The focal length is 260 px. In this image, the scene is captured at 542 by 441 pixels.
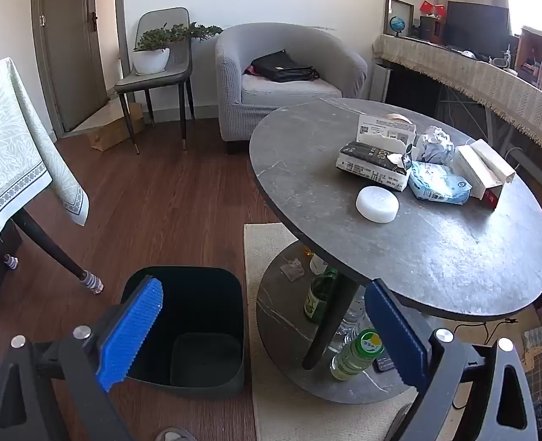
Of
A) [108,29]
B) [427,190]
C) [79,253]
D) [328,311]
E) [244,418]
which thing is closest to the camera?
[427,190]

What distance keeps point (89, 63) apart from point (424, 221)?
2.888m

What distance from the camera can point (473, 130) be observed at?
1167mm

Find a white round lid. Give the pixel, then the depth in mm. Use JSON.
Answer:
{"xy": [378, 204], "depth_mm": 210}

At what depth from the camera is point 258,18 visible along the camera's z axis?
1.252 m

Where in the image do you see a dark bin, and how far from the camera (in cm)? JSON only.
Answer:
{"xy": [197, 332], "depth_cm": 62.2}

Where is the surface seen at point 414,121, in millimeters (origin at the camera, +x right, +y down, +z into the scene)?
(284, -190, 422)

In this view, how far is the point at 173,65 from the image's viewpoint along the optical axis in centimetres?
126.1

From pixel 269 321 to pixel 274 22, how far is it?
5.360 feet

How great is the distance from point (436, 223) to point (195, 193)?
0.988 m

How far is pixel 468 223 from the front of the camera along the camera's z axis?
21.2cm

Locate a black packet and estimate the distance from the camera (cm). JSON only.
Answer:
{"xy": [372, 166], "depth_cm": 23.0}

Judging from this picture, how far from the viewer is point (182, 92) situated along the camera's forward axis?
1155 millimetres

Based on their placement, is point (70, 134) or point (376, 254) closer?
point (376, 254)

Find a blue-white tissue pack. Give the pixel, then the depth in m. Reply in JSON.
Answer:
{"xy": [437, 183], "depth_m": 0.241}

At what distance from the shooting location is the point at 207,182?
1124mm

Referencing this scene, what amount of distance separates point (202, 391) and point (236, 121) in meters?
1.073

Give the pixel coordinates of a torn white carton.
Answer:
[483, 170]

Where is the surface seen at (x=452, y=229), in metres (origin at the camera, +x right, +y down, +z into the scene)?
(0.177, 0.012, 0.205)

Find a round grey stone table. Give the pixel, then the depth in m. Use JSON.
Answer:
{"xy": [452, 265], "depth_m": 0.174}

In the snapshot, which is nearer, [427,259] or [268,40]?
[427,259]

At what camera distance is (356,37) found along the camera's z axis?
4.475 ft

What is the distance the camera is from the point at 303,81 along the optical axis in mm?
1169
